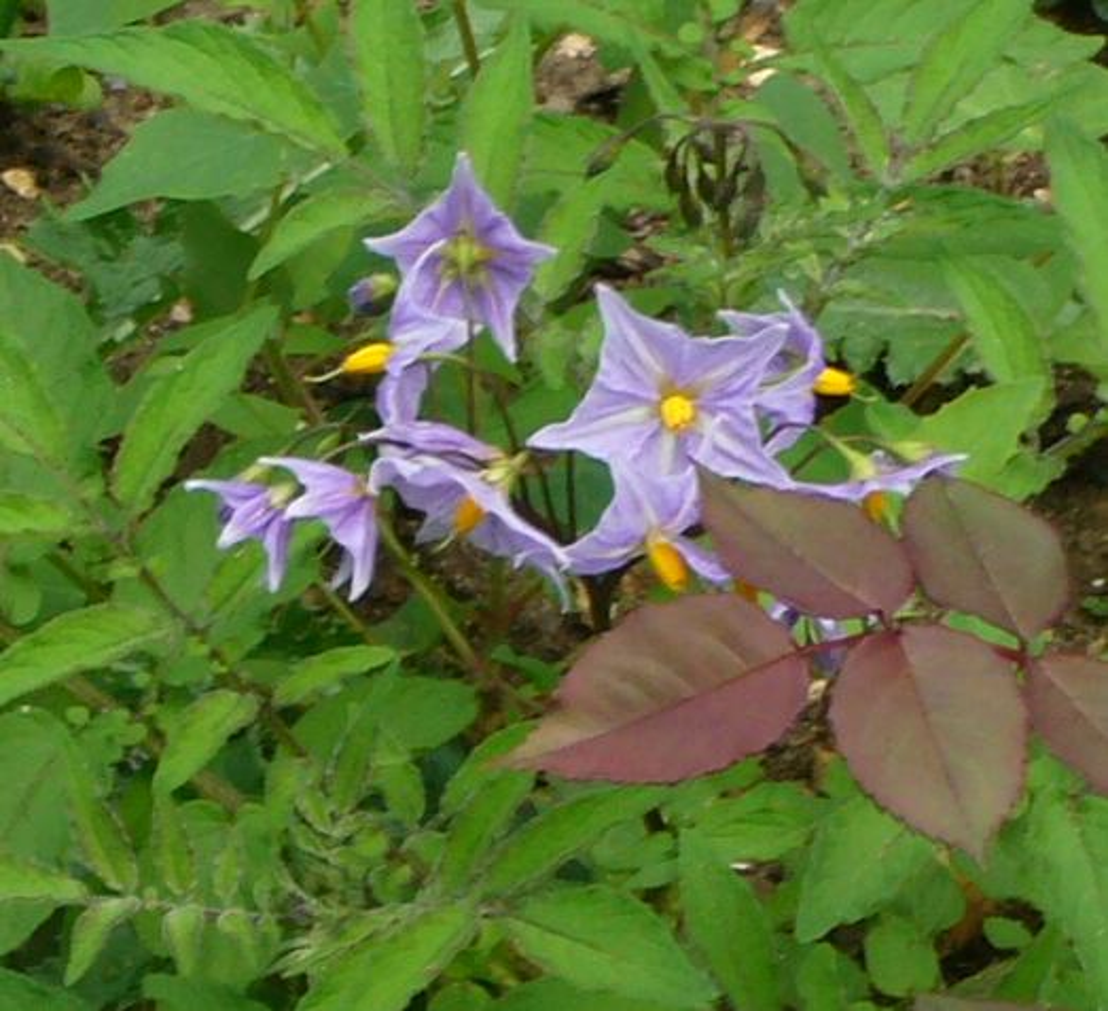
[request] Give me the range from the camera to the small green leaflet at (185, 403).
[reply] 40.4cm
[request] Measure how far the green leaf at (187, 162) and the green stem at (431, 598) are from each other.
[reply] 8.1cm
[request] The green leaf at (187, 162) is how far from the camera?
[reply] 47.7cm
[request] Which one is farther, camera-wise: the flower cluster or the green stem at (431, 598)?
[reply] the green stem
